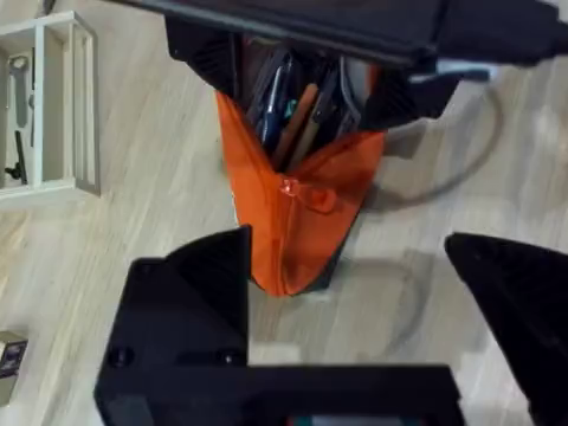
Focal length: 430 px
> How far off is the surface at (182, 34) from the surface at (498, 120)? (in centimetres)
Around 27.3 cm, point to point.
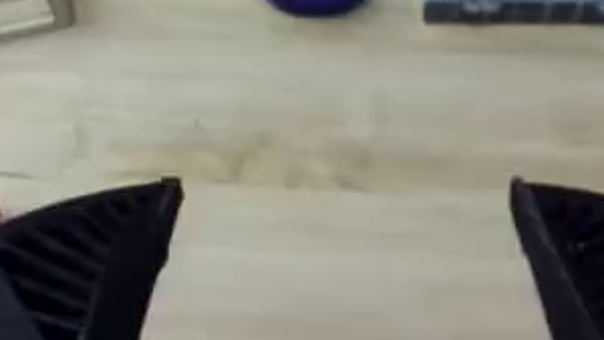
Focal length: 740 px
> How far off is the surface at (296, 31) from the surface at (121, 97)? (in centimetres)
Around 14.2 cm, point to point.
